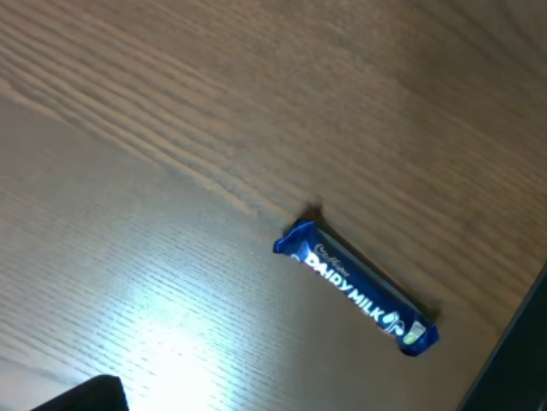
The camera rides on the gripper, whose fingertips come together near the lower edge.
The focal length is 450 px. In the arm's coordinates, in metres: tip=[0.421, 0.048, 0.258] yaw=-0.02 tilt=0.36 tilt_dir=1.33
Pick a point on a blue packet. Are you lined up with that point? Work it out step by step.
Blue packet: at (306, 243)
Spot straight below the gripper: (301, 253)
Error right in the picture ≈ 0.004 m
Error up in the picture ≈ 0.008 m
Picture right, in the arm's axes = (cos(yaw), sin(yaw)) = (cos(-0.02), sin(-0.02)) = (1.000, -0.020)
Picture up, in the arm's axes = (-sin(yaw), cos(yaw)) = (0.020, 1.000)
Move = error right × picture right + error up × picture up = 0.004 × (1.000, -0.020) + 0.008 × (0.020, 1.000) = (0.004, 0.008) m
Target = tip + move = (0.421, 0.048) + (0.004, 0.008) = (0.425, 0.056) m
Distance to move = √(0.004² + 0.008²) = 0.009 m
Lined up (within 0.02 m)? 0.009 < 0.02, so yes
